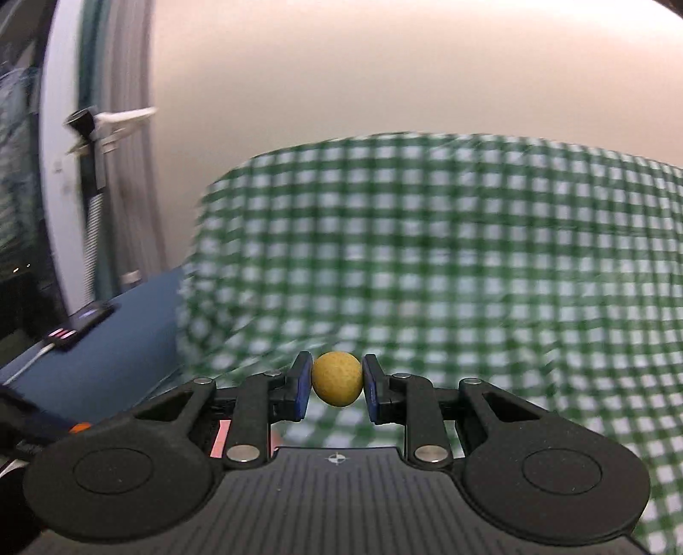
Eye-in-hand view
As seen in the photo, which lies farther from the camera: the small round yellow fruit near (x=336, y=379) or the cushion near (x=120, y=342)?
the cushion

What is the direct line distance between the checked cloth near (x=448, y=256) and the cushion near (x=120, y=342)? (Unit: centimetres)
65.4 cm

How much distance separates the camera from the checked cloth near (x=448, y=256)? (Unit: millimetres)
658 mm

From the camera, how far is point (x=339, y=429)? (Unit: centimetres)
44.0 cm

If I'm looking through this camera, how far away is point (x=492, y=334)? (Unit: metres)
0.584 m

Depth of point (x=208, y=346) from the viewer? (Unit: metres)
0.614 m

